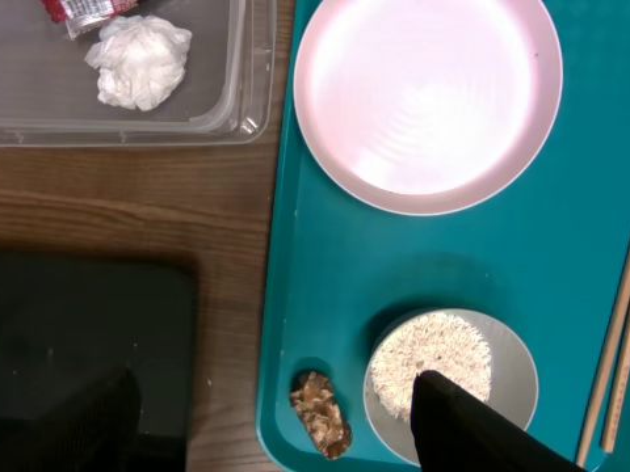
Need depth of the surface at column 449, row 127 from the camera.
About 13.0 inches
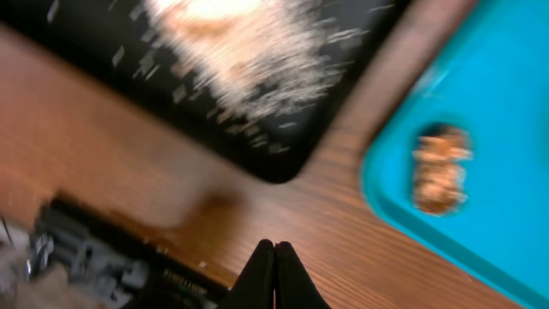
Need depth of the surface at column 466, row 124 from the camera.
About 8.3 inches
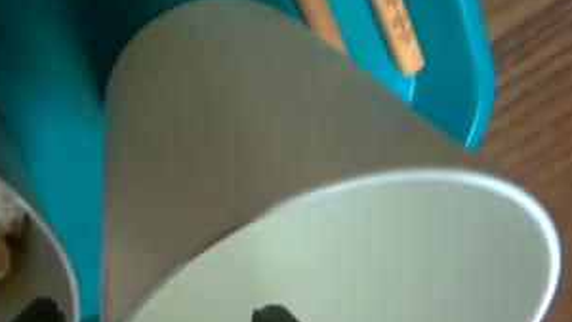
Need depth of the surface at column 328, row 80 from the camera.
About 4.3 inches
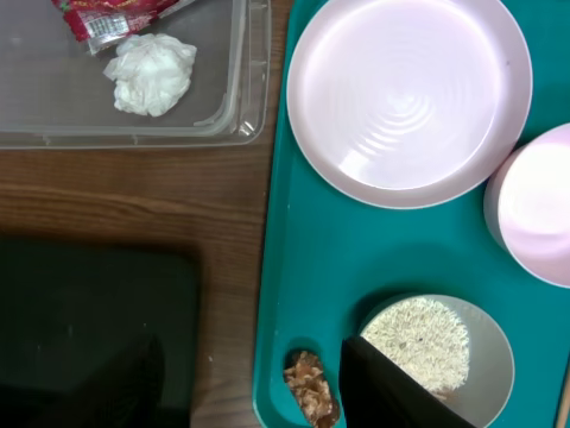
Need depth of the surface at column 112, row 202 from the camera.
About 13.6 inches
